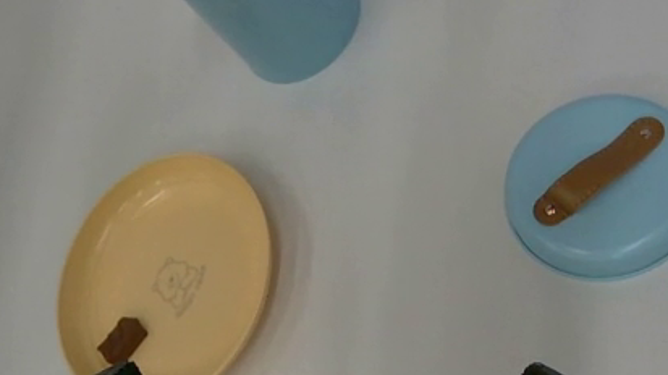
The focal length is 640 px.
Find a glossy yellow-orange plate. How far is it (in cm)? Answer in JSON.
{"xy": [170, 252], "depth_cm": 49.6}
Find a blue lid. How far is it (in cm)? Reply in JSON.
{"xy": [649, 212], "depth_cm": 33.5}
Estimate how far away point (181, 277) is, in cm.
48.5
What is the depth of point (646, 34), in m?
0.383
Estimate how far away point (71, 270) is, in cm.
51.5
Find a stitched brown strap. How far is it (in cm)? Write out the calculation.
Pixel: (602, 168)
Endpoints: (536, 219), (660, 123)
Span in pixels = √((660 - 536)² + (219 - 123)²) = 157 px
Real span ≈ 8.3 cm
Depth = focal length · real span / span in pixels = 640 · 8.3 / 157 = 33.8 cm
